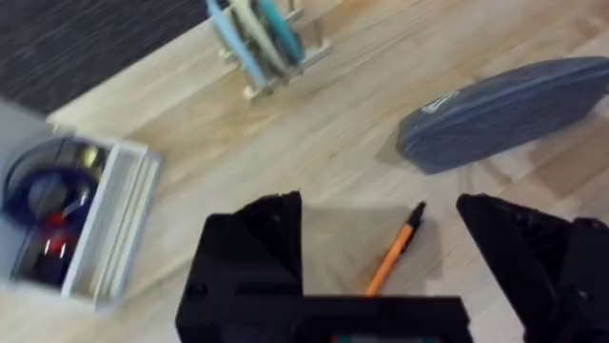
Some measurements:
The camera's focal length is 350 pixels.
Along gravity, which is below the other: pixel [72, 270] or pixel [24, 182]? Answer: pixel [72, 270]
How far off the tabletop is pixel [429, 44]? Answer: 0.0 inches
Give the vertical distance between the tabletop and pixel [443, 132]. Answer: 3.0 inches
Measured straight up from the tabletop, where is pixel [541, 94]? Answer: 3.6 inches
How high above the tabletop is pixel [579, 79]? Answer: 3.6 inches
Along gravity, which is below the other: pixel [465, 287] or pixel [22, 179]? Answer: pixel [465, 287]
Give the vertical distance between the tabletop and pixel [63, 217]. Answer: 1.4 inches
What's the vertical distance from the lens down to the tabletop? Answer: 16.4 inches
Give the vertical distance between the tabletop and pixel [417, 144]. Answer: 2.0 inches
